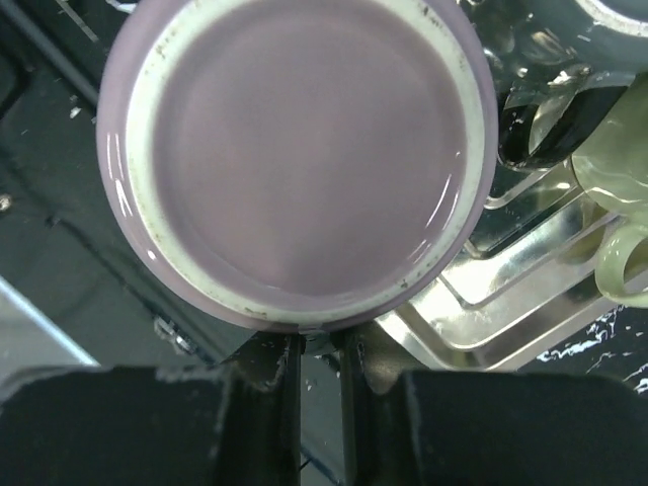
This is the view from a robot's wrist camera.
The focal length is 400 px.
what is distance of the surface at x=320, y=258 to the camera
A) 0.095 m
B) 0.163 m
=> A
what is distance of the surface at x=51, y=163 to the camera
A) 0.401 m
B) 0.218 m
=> B
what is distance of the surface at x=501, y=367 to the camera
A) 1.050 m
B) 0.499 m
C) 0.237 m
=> C
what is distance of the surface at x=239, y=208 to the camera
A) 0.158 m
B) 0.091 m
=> B
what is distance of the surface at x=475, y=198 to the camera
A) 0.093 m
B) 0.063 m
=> A
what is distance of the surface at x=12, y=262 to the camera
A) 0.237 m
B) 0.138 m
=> A
